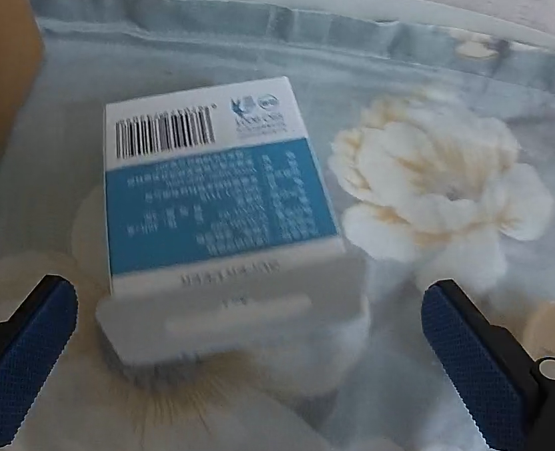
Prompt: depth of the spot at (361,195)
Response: approximately 0.12 m

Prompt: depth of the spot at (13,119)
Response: approximately 0.12 m

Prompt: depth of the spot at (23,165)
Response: approximately 0.12 m

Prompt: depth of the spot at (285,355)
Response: approximately 0.10 m

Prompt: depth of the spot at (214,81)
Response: approximately 0.14 m

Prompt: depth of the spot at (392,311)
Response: approximately 0.11 m

